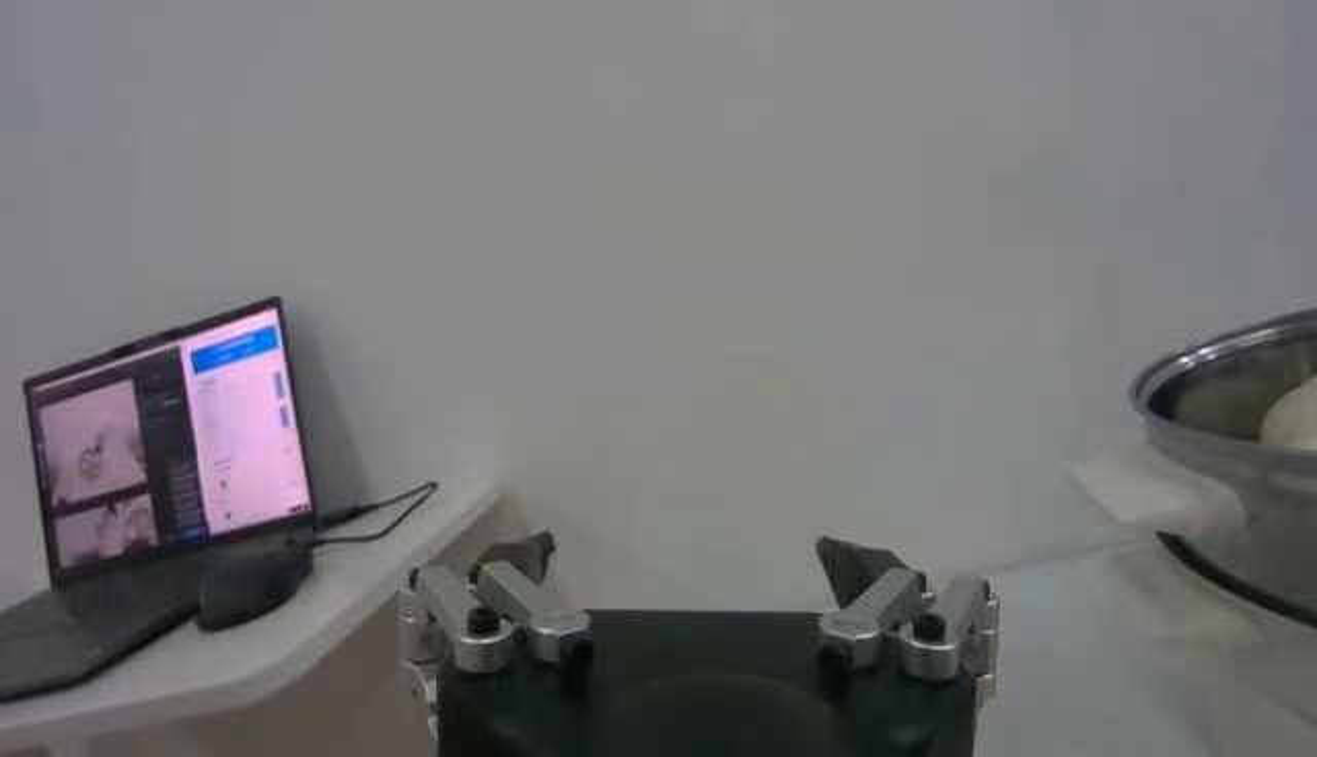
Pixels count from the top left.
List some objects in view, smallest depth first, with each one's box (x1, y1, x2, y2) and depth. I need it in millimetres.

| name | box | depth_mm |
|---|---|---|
| silver metal pot | [1132, 311, 1317, 623] | 404 |
| black computer mouse | [195, 541, 313, 632] | 501 |
| black laptop | [0, 298, 315, 699] | 751 |

